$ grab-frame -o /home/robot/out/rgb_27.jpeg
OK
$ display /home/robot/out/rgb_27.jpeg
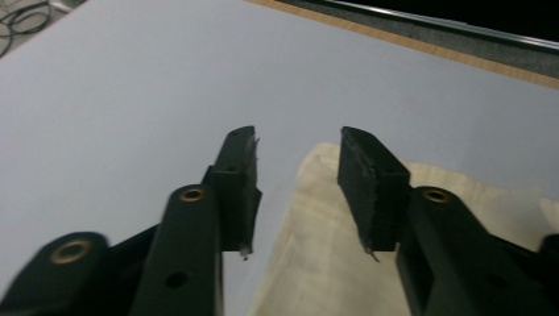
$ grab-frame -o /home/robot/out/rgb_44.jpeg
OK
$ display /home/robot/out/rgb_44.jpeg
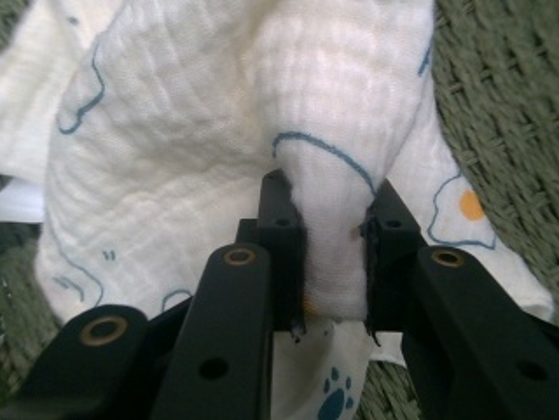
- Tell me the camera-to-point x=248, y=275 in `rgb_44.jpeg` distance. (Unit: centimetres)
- 7 cm
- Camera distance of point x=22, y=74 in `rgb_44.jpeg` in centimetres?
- 14 cm
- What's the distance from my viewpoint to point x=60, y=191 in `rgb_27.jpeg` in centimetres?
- 18 cm
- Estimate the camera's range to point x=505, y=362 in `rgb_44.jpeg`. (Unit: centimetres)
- 5 cm
